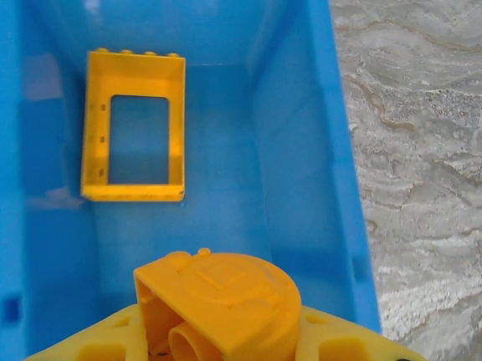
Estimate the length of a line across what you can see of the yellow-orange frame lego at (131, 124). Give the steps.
Physical span ≈ 6.9 cm
Edges: (85, 124), (184, 125)
Apparent span = sqrt((184 - 85)^2 + (125 - 124)^2) = 99 px
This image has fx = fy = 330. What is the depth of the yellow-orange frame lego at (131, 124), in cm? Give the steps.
Distance from the camera = focal length * physical span / apparent span = 330 * 6.9 / 99 = 23.0 cm
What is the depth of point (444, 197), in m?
0.271
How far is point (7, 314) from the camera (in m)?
0.121
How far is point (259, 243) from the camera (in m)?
0.245
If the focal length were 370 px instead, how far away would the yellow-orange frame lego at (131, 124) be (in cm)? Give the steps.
Distance from the camera = focal length * physical span / apparent span = 370 * 6.9 / 99 = 25.8 cm
